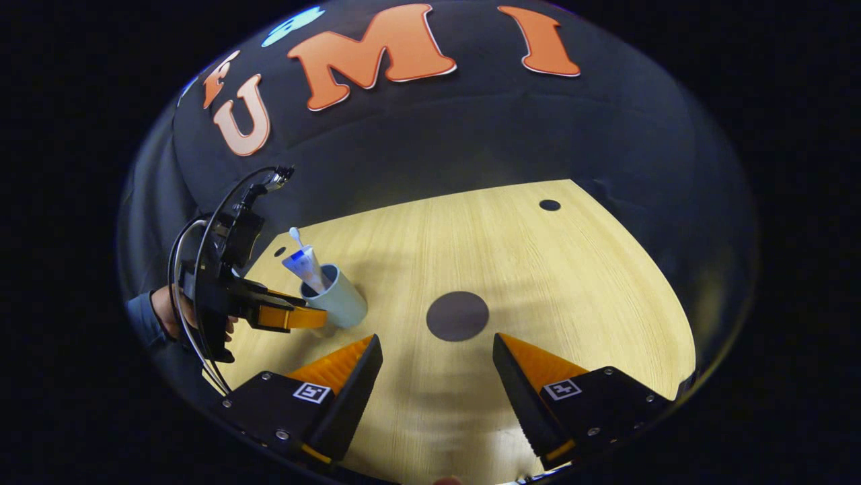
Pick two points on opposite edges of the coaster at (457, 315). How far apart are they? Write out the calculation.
True size ~ 8.9 cm
Opposite edges: (426, 316), (489, 316)
Size in pixels = 489 - 426 = 63 px
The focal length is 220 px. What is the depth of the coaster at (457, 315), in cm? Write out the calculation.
Depth = focal length * true size / size in pixels = 220 * 8.9 / 63 = 31.1 cm
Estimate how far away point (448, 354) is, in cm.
25.7
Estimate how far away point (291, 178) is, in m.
0.56
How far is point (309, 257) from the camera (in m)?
0.25
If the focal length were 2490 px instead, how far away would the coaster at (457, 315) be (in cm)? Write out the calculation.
Depth = focal length * true size / size in pixels = 2490 * 8.9 / 63 = 351.8 cm
